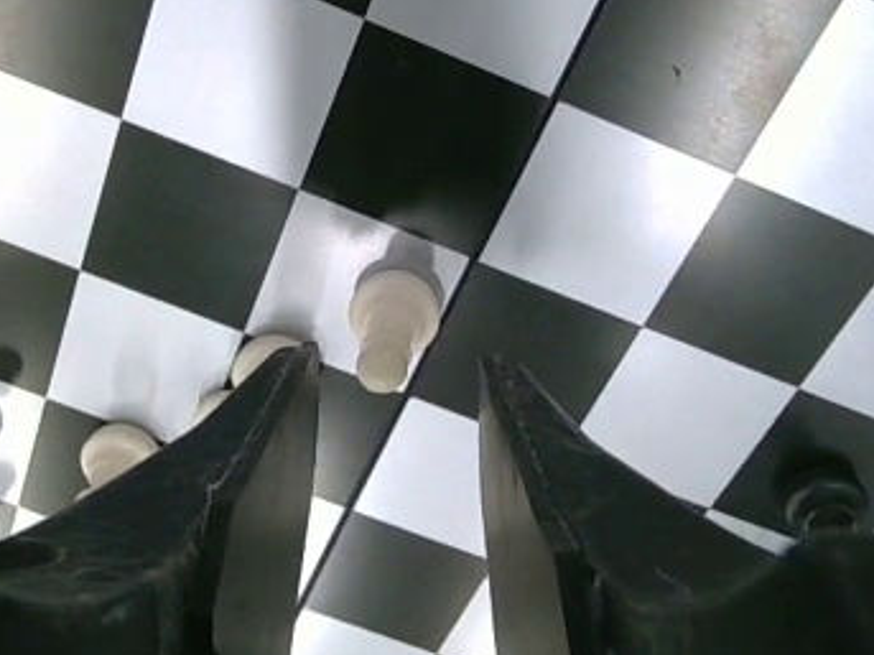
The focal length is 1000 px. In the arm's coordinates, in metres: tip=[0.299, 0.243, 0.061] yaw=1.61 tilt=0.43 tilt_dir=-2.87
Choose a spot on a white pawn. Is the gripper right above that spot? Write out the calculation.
White pawn: pixel (396, 317)
Going straight down, the gripper lands at: (412, 290)
Gap right in the image ≈ -0.003 m
Gap up in the image ≈ -0.005 m
Image right, in the arm's axes = (cos(yaw), sin(yaw)) = (cos(1.61), sin(1.61)) = (-0.039, 0.999)
Image up, in the arm's axes = (-sin(yaw), cos(yaw)) = (-0.999, -0.039)
Move = gap right · image right + gap up · image up = -0.003 · (-0.039, 0.999) + (-0.005) · (-0.999, -0.039) = (0.005, -0.003) m
Target = tip + move = (0.299, 0.243) + (0.005, -0.003) = (0.304, 0.240) m
Distance to move = √(0.005² + (-0.003)²) = 0.006 m
Lined up (within 0.02 m)? 0.006 < 0.02, so yes
